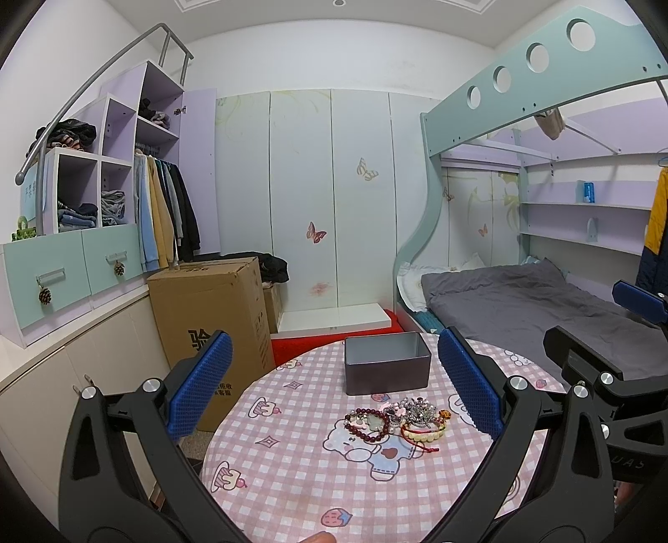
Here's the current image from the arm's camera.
Operator: Pick the nearer of the spot at pixel (520,370) and the spot at pixel (273,225).
Robot: the spot at pixel (520,370)
Operator: Find the depth of the spot at pixel (322,54).
Robot: 1.40 m
Operator: is the spot at pixel (268,260) nearer to camera compared to the spot at pixel (304,252)
Robot: yes
Operator: Can you tell if the spot at pixel (193,204) is more than 0.84 m away from the camera?
Robot: yes
Operator: Give the 3D distance separating the spot at pixel (193,204) and the spot at pixel (520,370).
Robot: 1.69 m
Operator: What distance is the spot at pixel (543,277) from the camera at?
Robot: 1.28 m
Operator: How far is the spot at pixel (322,54) from the spot at pixel (543,277)?
Robot: 2.12 m
